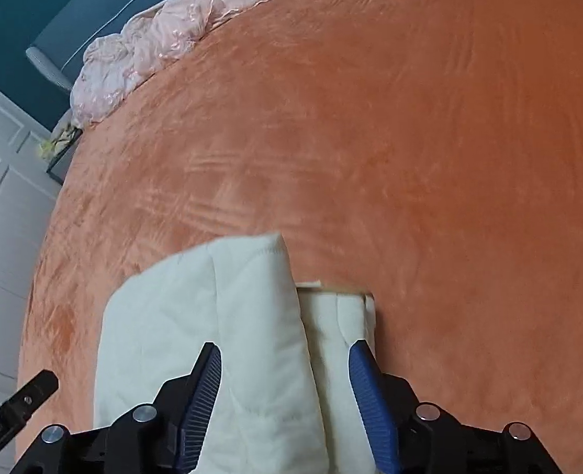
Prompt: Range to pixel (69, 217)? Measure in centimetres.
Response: Estimated at 75.9 centimetres.

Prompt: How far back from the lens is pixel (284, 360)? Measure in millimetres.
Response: It's roughly 169 millimetres from the lens.

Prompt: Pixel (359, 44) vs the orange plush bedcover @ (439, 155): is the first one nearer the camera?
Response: no

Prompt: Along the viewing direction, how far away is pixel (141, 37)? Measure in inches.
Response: Pixel (141, 37) sits about 41.3 inches away.

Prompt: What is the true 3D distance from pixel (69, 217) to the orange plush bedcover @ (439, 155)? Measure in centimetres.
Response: That's roughly 89.9 centimetres.

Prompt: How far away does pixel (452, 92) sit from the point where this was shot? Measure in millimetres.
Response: Estimated at 343 millimetres.

